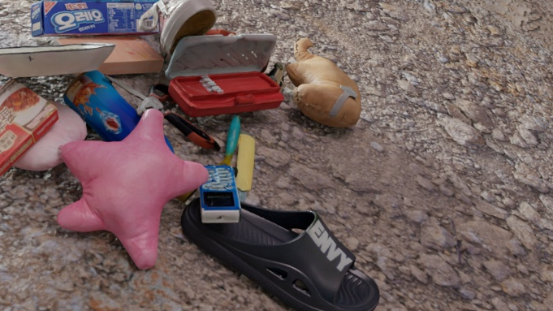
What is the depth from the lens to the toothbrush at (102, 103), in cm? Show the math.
Edge pixels: (96, 71), (101, 135)
Actual size across the view ≈ 9.7 cm
Size in the image = √((101 − 96)² + (135 − 71)²) = 64 px
Focal length ≈ 750 px
Distance = focal length × actual size ÷ size in the image = 750 × 9.7 ÷ 64 = 113.7 cm
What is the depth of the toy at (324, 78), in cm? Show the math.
Edge pixels: (289, 63), (354, 125)
Actual size across the view ≈ 16.0 cm
Size in the image = √((354 − 289)² + (125 − 63)²) = 90 px
Distance = focal length × actual size ÷ size in the image = 750 × 16.0 ÷ 90 = 133.3 cm
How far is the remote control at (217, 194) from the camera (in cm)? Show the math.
Edge pixels: (219, 165), (219, 223)
Actual size across the view ≈ 7.4 cm
Size in the image = 223 − 165 = 58 px
Distance = focal length × actual size ÷ size in the image = 750 × 7.4 ÷ 58 = 95.7 cm
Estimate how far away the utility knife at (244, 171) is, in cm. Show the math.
Edge pixels: (247, 133), (242, 201)
Actual size across the view ≈ 9.9 cm
Size in the image = √((247 − 242)² + (201 − 133)²) = 68 px
Distance = focal length × actual size ÷ size in the image = 750 × 9.9 ÷ 68 = 109.2 cm
